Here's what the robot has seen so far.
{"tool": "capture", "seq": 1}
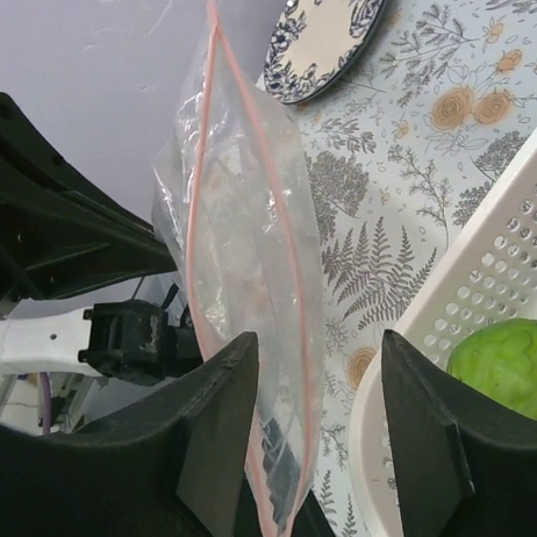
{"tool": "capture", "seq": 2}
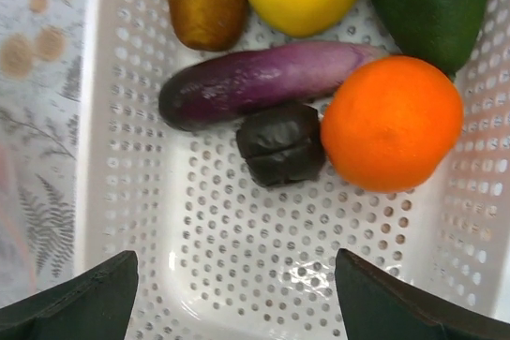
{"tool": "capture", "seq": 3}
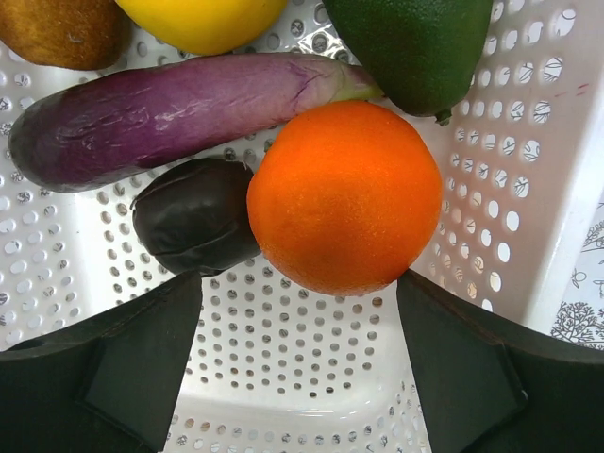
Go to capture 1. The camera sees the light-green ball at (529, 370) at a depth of 222 mm.
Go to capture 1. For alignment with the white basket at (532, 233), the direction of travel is right.
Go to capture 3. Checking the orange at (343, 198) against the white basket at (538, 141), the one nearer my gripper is the orange.
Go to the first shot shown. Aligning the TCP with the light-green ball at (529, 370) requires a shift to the right.
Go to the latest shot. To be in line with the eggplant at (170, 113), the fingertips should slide 51 mm left.
